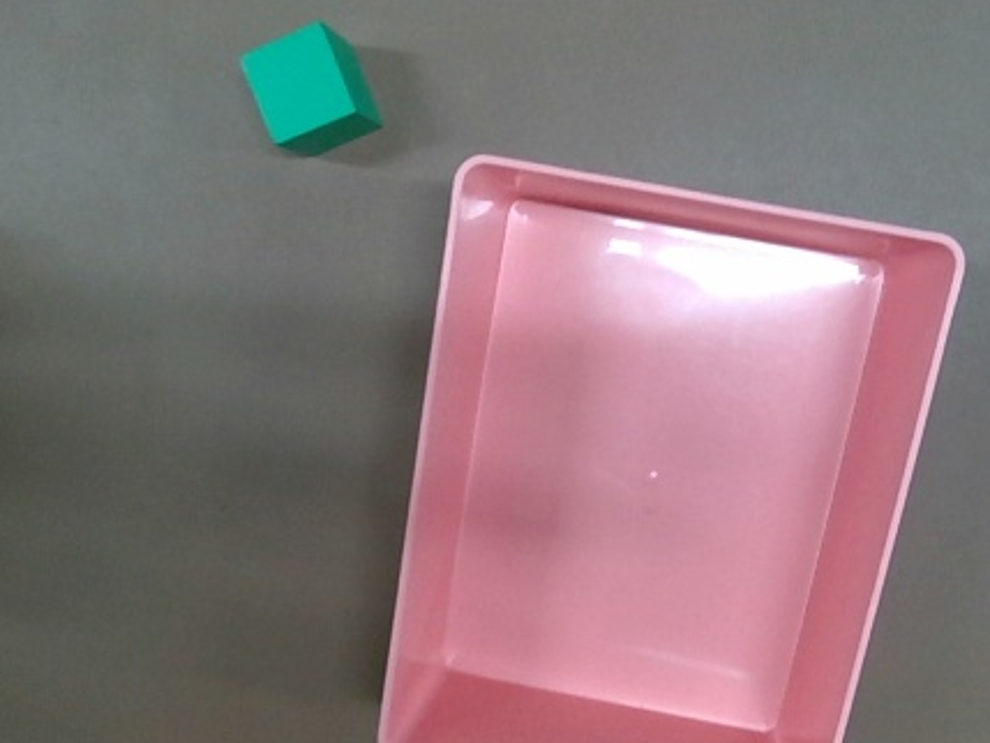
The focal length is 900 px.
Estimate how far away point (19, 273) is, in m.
0.550
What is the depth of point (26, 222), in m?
0.543
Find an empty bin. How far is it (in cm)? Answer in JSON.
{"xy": [898, 476], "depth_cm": 43.5}
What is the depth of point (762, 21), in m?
0.486
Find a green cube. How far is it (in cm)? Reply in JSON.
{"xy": [315, 86], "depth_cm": 46.7}
